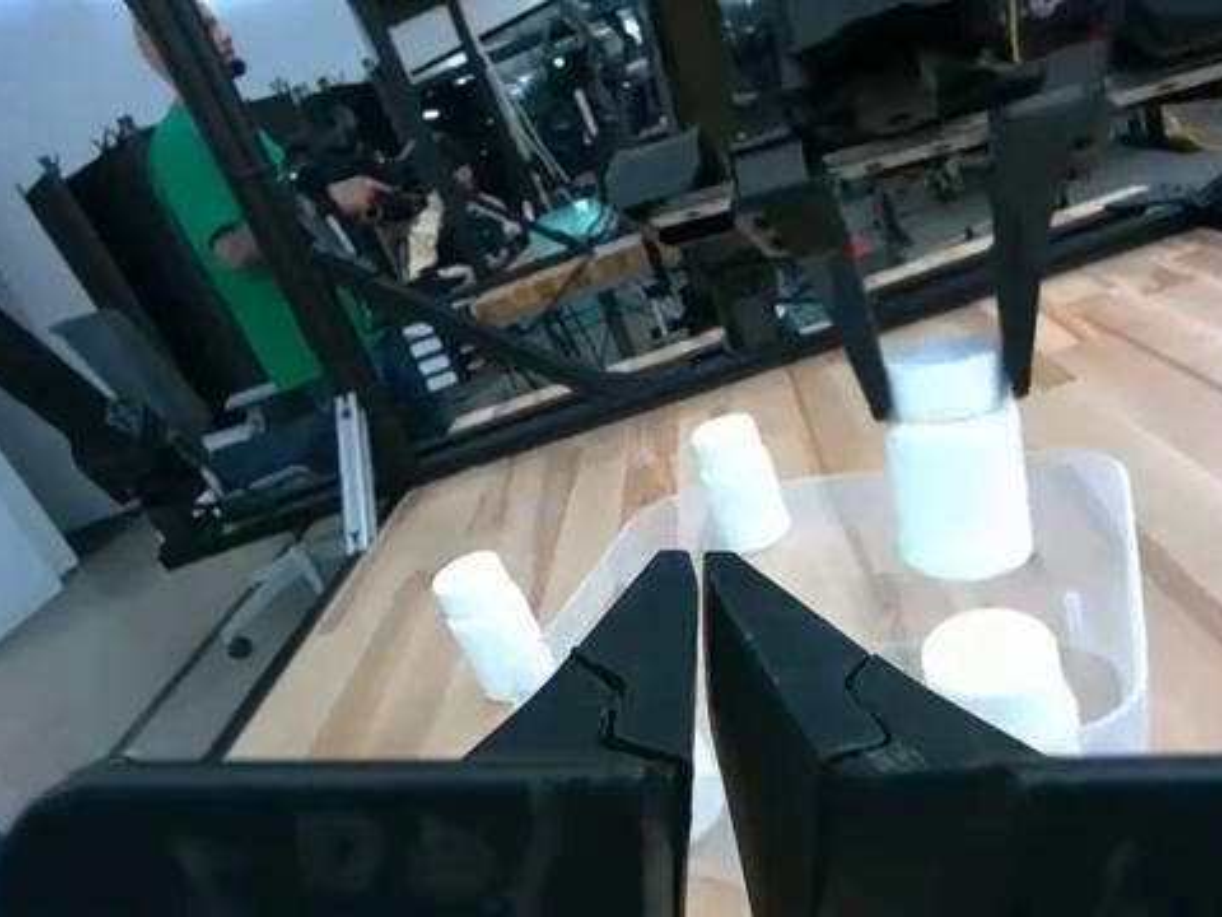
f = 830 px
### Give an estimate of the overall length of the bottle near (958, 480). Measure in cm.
7.7

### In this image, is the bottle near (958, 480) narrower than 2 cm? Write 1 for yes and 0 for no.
0

